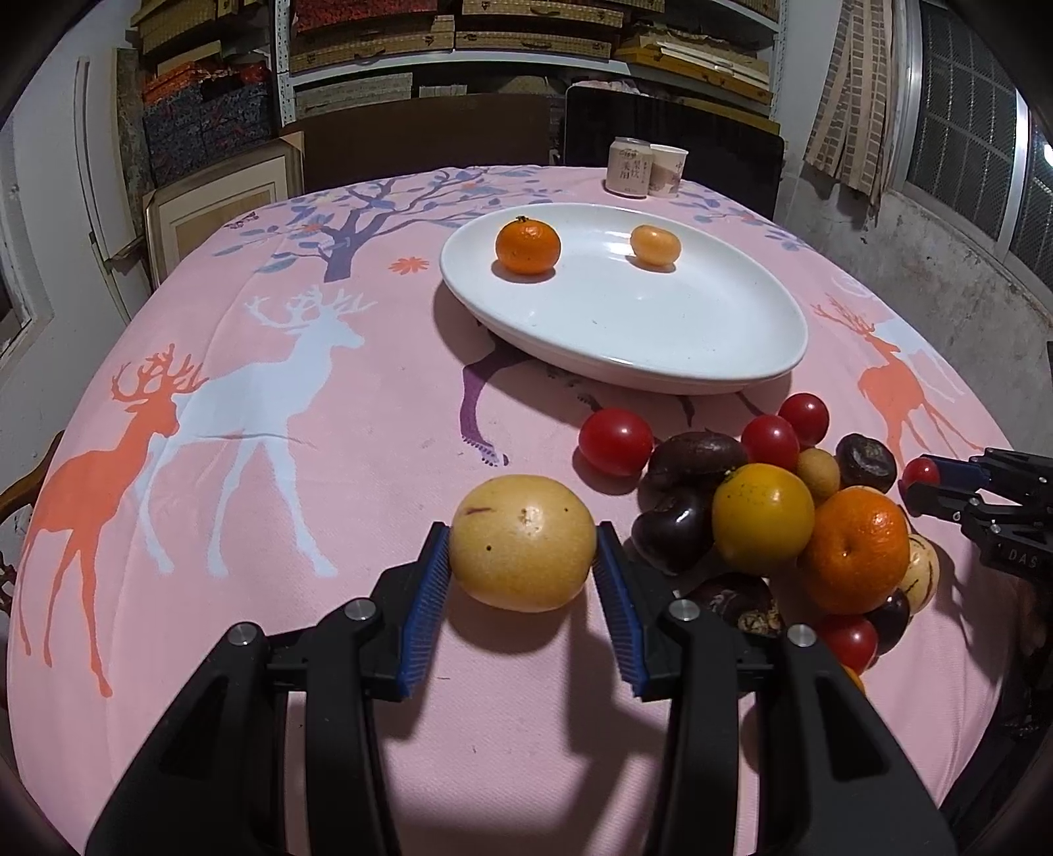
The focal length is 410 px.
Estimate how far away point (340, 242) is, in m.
0.347
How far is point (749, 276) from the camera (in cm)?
28.2
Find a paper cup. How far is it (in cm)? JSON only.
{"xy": [667, 170], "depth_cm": 49.6}
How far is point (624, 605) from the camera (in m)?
0.080
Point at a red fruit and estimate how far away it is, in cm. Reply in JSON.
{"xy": [769, 438], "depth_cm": 16.2}
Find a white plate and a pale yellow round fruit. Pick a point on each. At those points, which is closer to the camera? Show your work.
White plate: pixel (711, 325), depth ≈ 25.6 cm
Pale yellow round fruit: pixel (520, 533), depth ≈ 10.6 cm
Depths: 10.6 < 25.6
Closer: pale yellow round fruit
